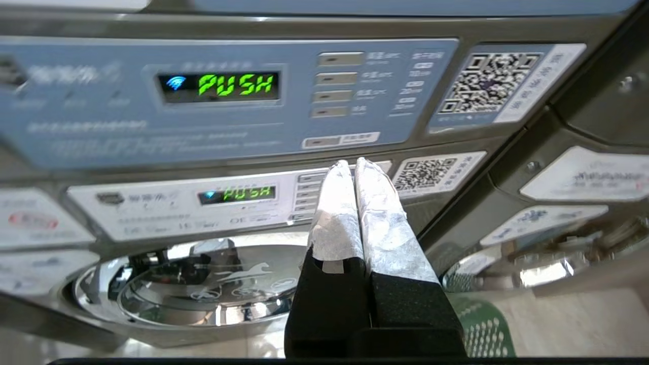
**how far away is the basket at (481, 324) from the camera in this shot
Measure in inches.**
about 40.2 inches

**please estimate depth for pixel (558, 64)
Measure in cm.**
about 25.8 centimetres

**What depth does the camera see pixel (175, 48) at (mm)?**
about 170 millimetres

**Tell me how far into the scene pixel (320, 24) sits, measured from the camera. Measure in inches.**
about 6.9 inches

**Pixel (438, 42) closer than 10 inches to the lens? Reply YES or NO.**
YES

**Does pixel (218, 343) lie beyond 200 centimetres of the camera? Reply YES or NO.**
NO

